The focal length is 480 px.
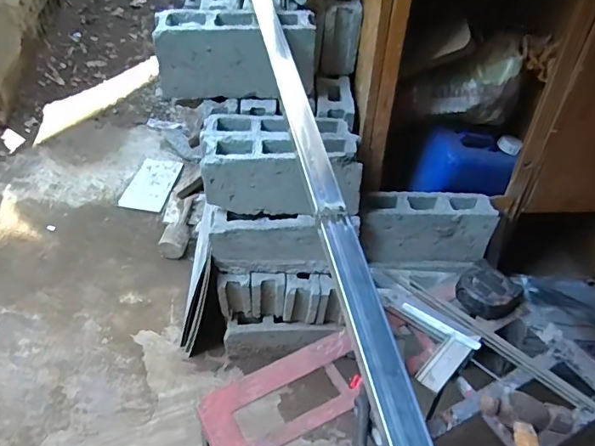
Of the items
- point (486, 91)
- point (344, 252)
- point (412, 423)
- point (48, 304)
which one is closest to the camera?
point (412, 423)

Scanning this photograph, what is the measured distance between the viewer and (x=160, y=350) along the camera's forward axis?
1.619 meters

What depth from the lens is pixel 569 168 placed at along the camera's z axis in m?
1.356

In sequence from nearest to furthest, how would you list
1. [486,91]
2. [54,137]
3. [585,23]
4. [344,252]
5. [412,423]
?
1. [412,423]
2. [344,252]
3. [585,23]
4. [486,91]
5. [54,137]

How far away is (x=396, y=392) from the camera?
57.2 centimetres

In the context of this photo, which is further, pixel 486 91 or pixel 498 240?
pixel 498 240

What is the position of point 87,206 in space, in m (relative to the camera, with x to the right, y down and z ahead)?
(-0.948, -0.076, 2.112)

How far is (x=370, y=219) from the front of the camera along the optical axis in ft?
4.345

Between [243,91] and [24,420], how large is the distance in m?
1.189

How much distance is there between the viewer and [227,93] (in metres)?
1.287

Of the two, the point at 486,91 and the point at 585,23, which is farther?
the point at 486,91

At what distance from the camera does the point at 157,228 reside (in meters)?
2.007

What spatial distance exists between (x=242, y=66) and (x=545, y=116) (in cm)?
79.0

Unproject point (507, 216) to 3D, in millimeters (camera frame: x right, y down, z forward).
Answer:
(620, -19, 1447)

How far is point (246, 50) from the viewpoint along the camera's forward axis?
46.90 inches

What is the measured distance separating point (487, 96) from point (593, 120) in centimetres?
26.6

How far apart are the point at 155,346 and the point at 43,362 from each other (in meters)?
0.368

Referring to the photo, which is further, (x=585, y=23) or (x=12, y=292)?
(x=12, y=292)

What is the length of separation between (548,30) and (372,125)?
21.50 inches

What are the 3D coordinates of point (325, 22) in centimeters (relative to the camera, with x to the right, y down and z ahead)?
(7.3, -52.6, 128.0)

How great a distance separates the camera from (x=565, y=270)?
1.985 metres

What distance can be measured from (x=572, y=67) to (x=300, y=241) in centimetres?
78.0

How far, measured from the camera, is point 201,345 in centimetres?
160.7
